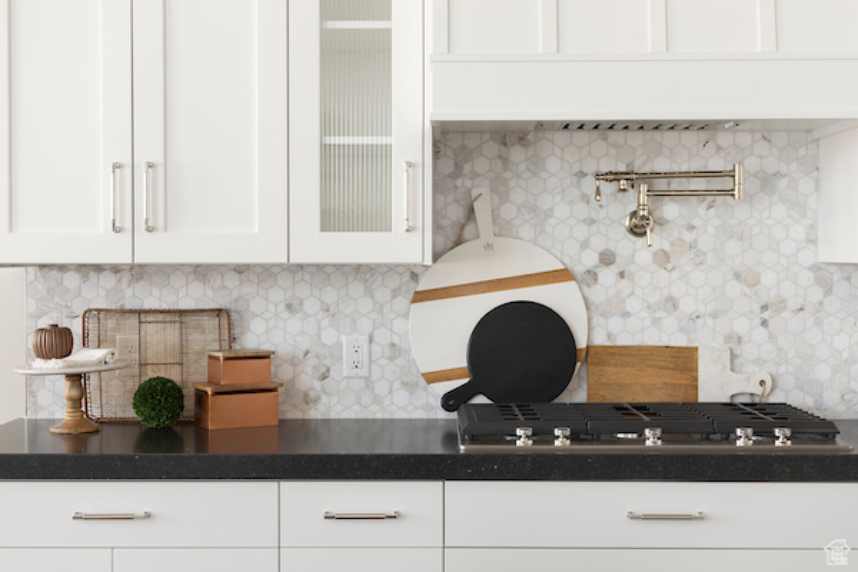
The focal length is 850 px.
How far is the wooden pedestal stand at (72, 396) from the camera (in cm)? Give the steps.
Edges: (14, 371), (129, 363)
Actual span ~ 32.3 cm
Apparent span = sqrt((129 - 14)**2 + (371 - 363)**2) = 115 px
Depth = focal length * actual span / apparent span = 850 * 32.3 / 115 = 238.7 cm
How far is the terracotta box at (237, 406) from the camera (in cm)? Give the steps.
Edges: (194, 405), (278, 405)
Actual span ~ 24.3 cm
Apparent span = 278 - 194 = 84 px
Depth = focal length * actual span / apparent span = 850 * 24.3 / 84 = 245.9 cm
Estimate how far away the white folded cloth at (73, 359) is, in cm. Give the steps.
Edges: (34, 360), (115, 355)
Actual span ~ 23.2 cm
Apparent span = sqrt((115 - 34)**2 + (360 - 355)**2) = 81 px
Depth = focal length * actual span / apparent span = 850 * 23.2 / 81 = 243.5 cm
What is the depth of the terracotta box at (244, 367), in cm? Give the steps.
Edges: (207, 367), (271, 367)
Actual span ~ 18.6 cm
Apparent span = 271 - 207 = 64 px
Depth = focal length * actual span / apparent span = 850 * 18.6 / 64 = 247.0 cm
